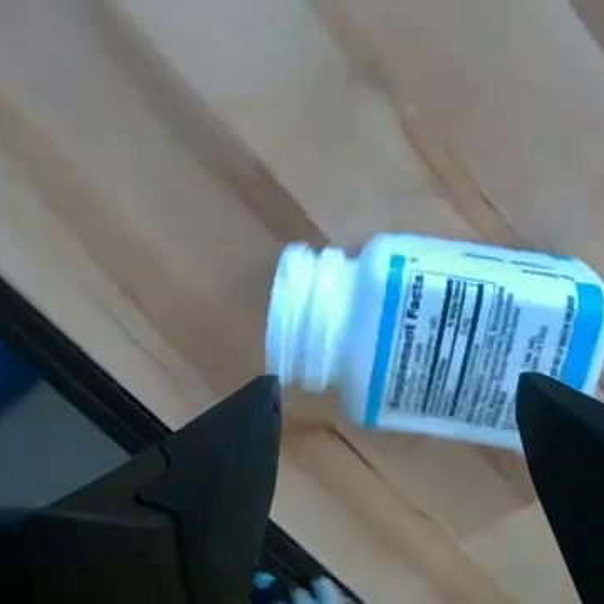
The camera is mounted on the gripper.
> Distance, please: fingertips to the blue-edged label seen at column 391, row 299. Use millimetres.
32 mm
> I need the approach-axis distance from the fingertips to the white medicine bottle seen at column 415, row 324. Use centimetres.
2.9 cm
